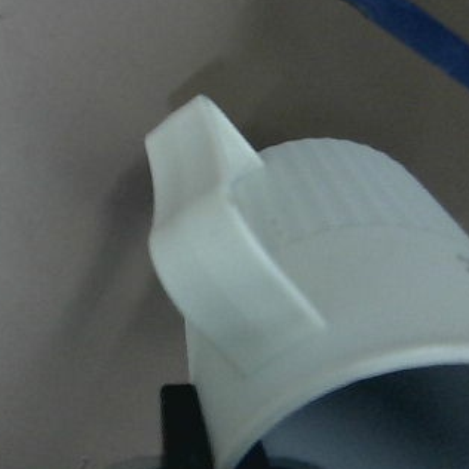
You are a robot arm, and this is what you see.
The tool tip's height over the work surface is 73 mm.
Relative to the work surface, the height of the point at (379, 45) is 0 mm.
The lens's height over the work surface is 190 mm.
